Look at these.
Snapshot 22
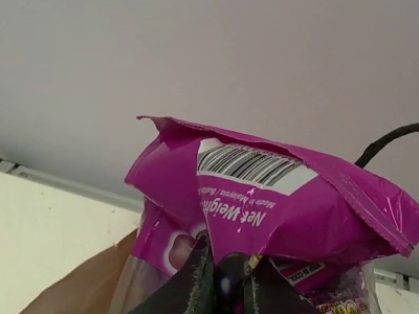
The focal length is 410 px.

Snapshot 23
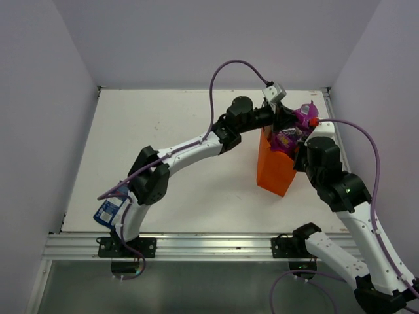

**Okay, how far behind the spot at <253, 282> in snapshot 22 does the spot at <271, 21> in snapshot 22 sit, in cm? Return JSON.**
{"result_cm": 35}

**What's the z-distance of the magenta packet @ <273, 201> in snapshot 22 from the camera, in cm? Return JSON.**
{"result_cm": 12}

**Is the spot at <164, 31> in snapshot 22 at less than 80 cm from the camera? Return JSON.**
{"result": true}

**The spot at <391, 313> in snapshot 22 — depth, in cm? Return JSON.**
{"result_cm": 48}

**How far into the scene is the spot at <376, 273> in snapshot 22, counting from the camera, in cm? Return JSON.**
{"result_cm": 55}

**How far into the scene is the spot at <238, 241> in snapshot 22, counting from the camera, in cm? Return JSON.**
{"result_cm": 11}

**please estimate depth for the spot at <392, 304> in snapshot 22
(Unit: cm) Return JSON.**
{"result_cm": 49}

